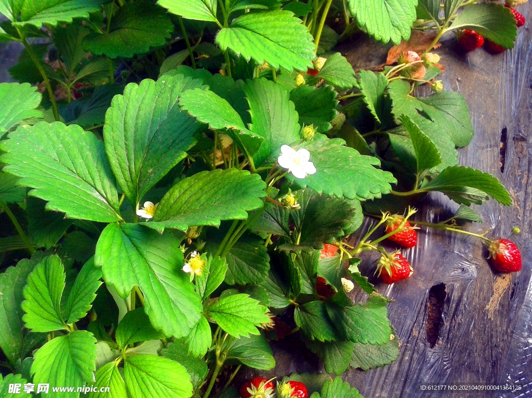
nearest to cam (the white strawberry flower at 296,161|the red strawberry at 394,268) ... white strawberry flower
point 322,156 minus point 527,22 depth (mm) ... -266
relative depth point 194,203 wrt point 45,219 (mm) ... -73
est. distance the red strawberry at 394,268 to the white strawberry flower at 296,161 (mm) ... 194
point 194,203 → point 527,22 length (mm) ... 498
